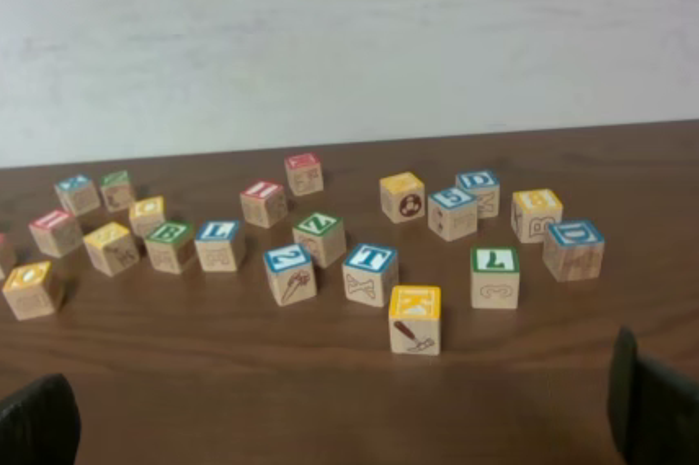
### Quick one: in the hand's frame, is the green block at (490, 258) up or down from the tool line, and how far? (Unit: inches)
Down by 3.8 inches

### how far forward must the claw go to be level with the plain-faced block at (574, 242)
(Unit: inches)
9.7 inches

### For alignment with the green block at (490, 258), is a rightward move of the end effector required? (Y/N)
Y

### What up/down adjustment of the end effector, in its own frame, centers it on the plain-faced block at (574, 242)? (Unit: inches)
Down by 3.5 inches

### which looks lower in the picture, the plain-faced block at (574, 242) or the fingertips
The fingertips

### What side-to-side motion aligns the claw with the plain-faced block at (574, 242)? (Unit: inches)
Right by 6.4 inches

